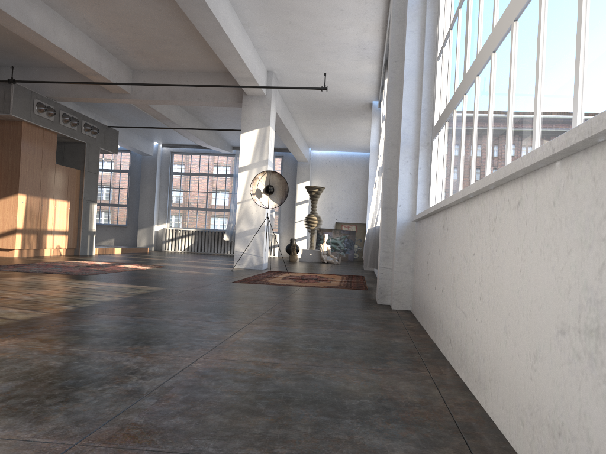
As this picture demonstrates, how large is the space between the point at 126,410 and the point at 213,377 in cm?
50

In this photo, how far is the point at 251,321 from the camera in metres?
3.73

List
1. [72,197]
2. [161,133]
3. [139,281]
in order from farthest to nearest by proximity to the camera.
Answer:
[161,133]
[72,197]
[139,281]

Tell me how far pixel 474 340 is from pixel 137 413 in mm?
1322

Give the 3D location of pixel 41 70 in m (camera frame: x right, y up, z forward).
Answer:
(-5.96, 3.53, 10.98)

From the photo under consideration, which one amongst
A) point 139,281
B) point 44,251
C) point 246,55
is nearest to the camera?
point 139,281

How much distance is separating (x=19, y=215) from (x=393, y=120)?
855 cm

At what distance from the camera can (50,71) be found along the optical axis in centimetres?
1096

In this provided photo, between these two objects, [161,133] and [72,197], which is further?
[161,133]

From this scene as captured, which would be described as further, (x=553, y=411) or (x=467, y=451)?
(x=467, y=451)

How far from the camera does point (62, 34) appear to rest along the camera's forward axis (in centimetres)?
833

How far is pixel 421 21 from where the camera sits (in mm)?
4910

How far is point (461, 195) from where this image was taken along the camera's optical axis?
2.39 metres

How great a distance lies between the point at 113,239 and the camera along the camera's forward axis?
19.8 metres

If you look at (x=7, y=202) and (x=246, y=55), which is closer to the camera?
(x=246, y=55)

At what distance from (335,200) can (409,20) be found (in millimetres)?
14374

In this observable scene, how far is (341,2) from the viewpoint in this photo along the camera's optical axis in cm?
732

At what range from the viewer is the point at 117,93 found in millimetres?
10807

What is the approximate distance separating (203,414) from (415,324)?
8.23 ft

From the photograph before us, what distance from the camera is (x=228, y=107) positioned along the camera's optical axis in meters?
13.6

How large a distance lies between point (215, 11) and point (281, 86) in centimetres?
465

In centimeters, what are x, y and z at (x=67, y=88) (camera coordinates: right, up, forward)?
(-539, 313, 1093)

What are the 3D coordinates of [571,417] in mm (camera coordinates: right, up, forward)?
(547, -397, 1165)
